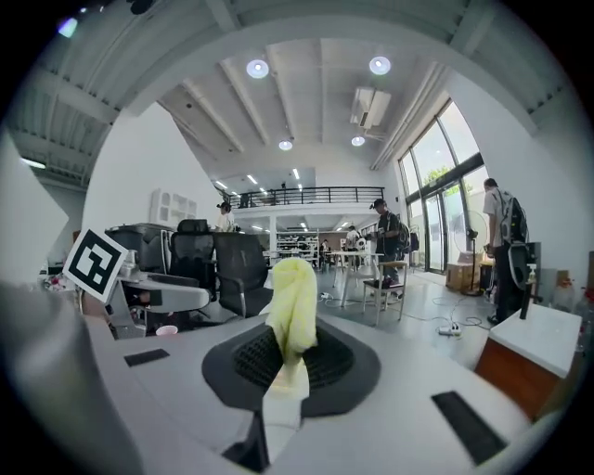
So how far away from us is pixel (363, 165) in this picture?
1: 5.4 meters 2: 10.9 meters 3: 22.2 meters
1
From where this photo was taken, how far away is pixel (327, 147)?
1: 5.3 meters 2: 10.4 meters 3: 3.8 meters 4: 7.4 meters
1
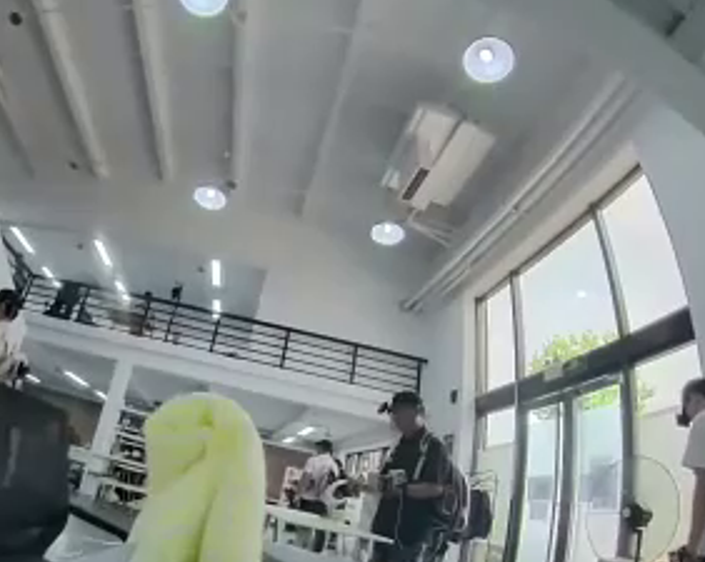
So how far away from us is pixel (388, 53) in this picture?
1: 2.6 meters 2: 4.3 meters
2
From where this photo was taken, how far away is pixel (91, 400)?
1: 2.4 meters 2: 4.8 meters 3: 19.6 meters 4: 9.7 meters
2
